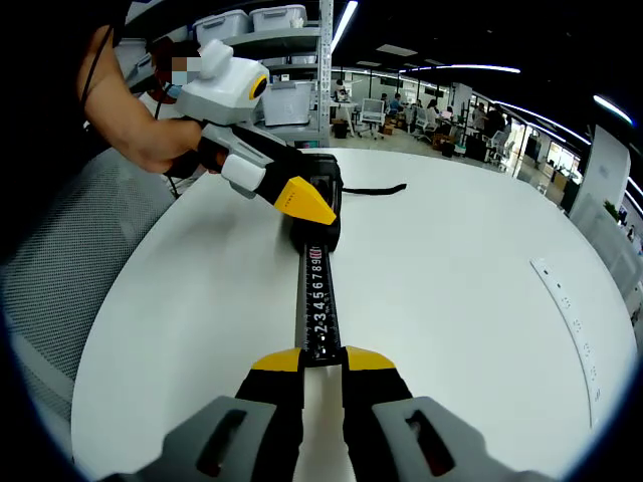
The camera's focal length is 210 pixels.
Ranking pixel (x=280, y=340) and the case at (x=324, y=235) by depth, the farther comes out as the case at (x=324, y=235).
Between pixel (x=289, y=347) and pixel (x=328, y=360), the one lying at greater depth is pixel (x=289, y=347).
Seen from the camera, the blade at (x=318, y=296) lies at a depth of 148 mm.
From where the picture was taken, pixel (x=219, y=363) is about 123 mm away.
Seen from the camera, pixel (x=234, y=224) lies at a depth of 253 mm.
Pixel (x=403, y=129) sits 4573 mm from the camera.
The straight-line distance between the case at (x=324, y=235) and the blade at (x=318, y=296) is 71 mm.
